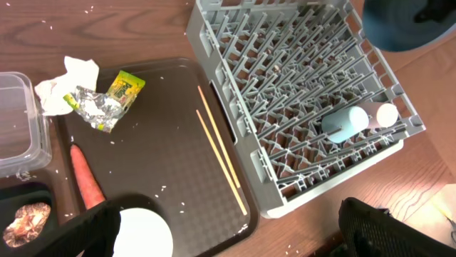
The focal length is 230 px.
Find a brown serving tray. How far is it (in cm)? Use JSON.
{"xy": [164, 135], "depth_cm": 46.4}
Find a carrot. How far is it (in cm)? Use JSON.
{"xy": [87, 177], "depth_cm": 37.7}
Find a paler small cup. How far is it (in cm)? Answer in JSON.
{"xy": [385, 113], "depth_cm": 49.1}
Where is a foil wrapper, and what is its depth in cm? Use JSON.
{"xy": [107, 100], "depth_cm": 43.5}
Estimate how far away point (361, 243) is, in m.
0.082
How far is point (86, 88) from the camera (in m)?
0.423
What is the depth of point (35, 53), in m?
0.437
